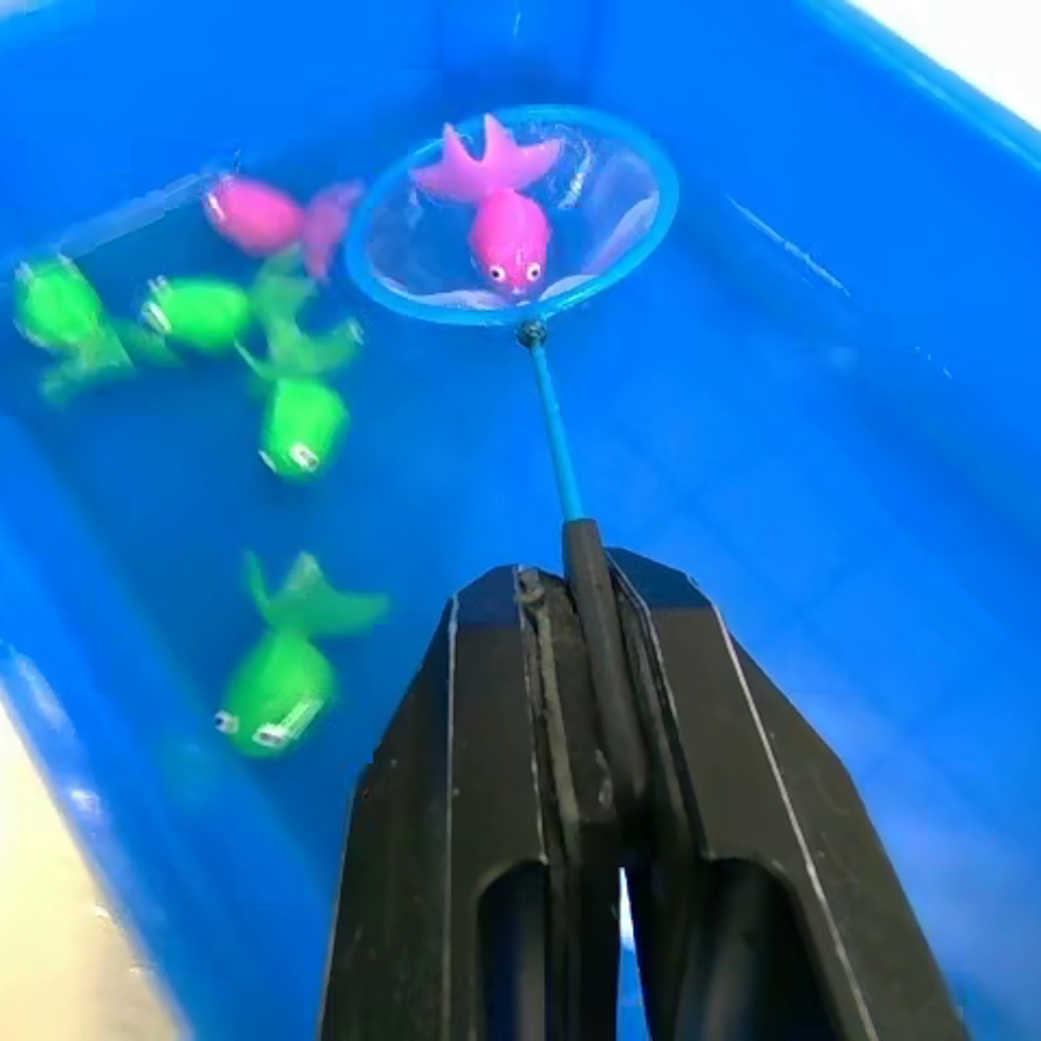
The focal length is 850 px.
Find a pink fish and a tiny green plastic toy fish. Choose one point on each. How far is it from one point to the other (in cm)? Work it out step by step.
Pink fish: at (508, 237), depth ≈ 17.8 cm
Tiny green plastic toy fish: at (283, 684), depth ≈ 15.4 cm
Offset across the image ≈ 9.8 cm
Depth offset = 17.8 − 15.4 = 2.4 cm
Total distance = √(offset across the image² + depth offset²) = √(9.8² + 2.4²) = 10.1 cm
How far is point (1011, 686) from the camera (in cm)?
17.3
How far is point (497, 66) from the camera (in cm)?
23.9
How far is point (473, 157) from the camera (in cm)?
18.4
